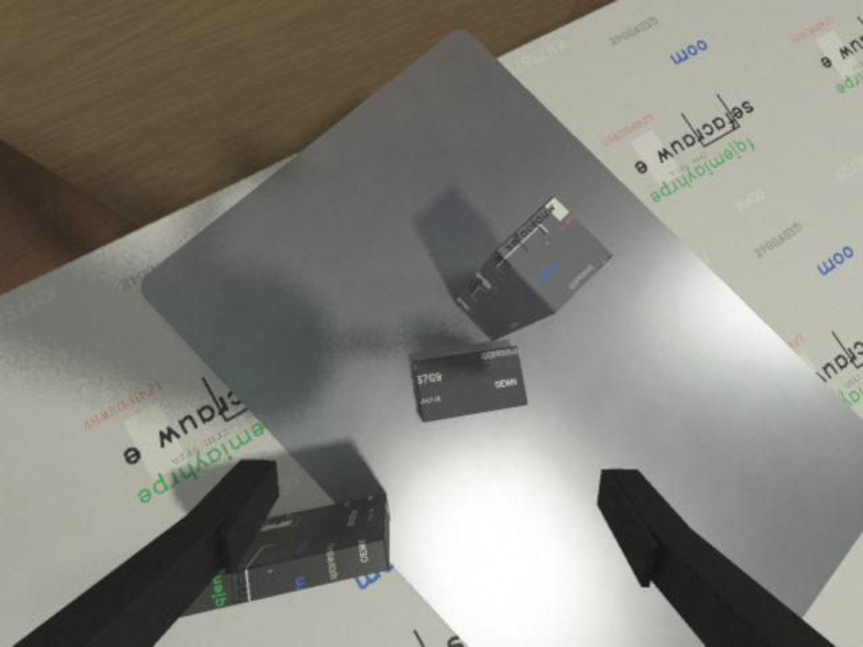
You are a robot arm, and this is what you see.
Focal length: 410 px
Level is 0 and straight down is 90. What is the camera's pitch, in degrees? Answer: 80 degrees
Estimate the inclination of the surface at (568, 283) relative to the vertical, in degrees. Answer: 90 degrees
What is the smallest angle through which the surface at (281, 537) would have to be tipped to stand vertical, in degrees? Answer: 0 degrees
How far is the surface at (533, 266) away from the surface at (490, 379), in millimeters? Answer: 99 mm
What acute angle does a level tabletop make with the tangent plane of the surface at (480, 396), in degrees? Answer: 0 degrees
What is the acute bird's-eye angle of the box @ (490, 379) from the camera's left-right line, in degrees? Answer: 9 degrees
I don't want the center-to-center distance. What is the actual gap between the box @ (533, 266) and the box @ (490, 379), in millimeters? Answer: 5 mm
